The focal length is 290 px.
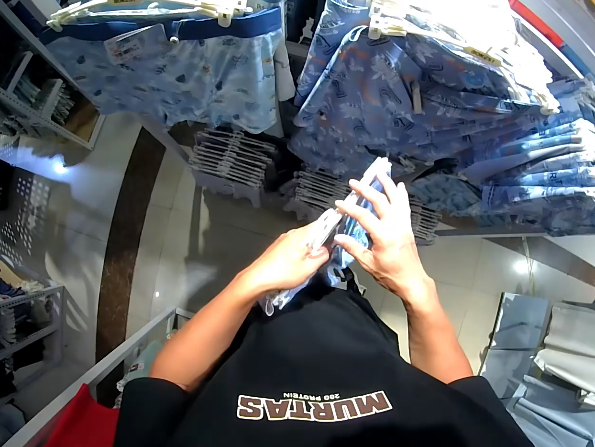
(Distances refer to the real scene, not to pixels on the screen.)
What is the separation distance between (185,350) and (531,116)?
1.943 ft

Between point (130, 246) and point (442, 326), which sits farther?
point (130, 246)

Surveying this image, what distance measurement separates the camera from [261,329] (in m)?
0.392

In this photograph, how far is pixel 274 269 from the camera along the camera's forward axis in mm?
365

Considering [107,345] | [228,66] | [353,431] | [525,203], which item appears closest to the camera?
[353,431]

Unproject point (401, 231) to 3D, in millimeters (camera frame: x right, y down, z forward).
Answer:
(132, 9, 358)

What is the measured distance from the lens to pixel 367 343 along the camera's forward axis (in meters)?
0.377

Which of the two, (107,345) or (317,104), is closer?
(317,104)

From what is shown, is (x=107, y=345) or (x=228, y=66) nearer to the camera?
(x=228, y=66)

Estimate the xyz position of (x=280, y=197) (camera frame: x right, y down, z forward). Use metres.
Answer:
(-0.079, -0.127, 1.407)

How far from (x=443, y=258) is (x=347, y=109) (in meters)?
1.798

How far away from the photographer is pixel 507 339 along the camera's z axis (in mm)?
1794

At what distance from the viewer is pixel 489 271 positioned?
1.840 m

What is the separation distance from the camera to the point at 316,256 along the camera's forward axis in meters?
0.396

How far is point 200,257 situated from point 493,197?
1371mm

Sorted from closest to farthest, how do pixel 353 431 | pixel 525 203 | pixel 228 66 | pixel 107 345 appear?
1. pixel 353 431
2. pixel 228 66
3. pixel 525 203
4. pixel 107 345

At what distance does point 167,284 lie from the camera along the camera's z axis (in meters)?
1.521

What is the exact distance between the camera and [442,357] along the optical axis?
1.160 feet

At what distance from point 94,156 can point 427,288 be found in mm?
2007

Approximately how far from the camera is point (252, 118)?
1.605 ft

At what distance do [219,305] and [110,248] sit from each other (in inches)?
60.95

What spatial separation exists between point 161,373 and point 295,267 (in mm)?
257

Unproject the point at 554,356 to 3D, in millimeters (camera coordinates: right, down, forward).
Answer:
(1466, 742, 1057)
